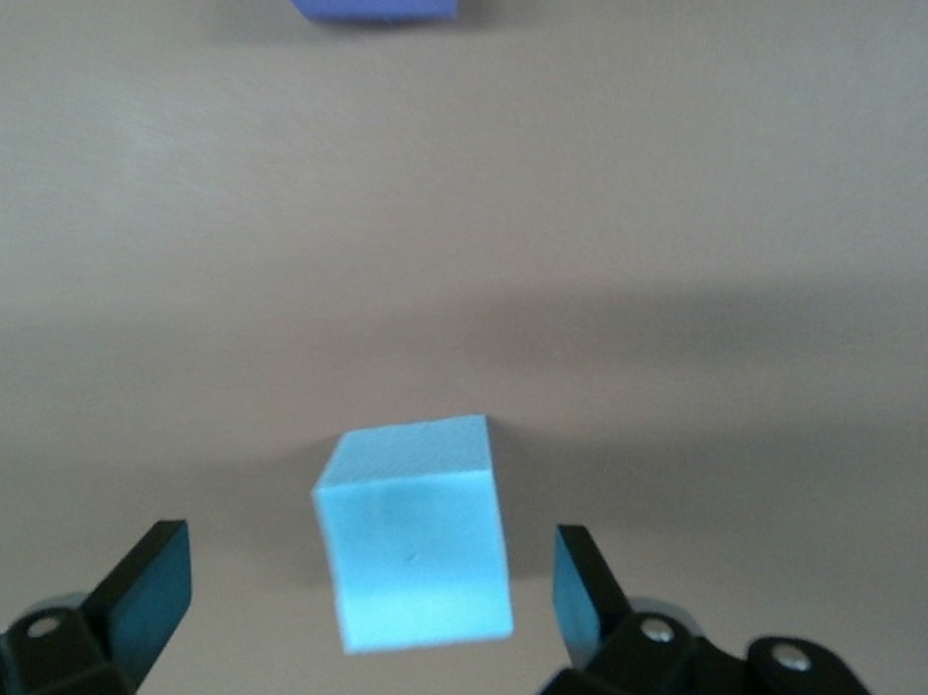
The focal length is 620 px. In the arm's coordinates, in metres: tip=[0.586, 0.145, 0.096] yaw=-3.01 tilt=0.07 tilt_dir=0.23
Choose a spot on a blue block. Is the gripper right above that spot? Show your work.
Blue block: at (406, 494)
Spot straight below the gripper: (391, 489)
Offset right in the picture ≈ 0.005 m
Offset up in the picture ≈ -0.001 m
Picture right, in the arm's axes = (cos(yaw), sin(yaw)) = (cos(-3.01), sin(-3.01)) = (-0.991, -0.131)
Picture up, in the arm's axes = (-sin(yaw), cos(yaw)) = (0.131, -0.991)
Move = offset right * picture right + offset up * picture up = 0.005 * (-0.991, -0.131) + (-0.001) * (0.131, -0.991) = (-0.005, 0.000) m
New position = tip + move = (0.586, 0.145) + (-0.005, 0.000) = (0.581, 0.145) m
Distance to move = sqrt((-0.005)^2 + 0.000^2) = 0.005 m
Lined up (within 0.02 m)? 0.005 < 0.02, so yes
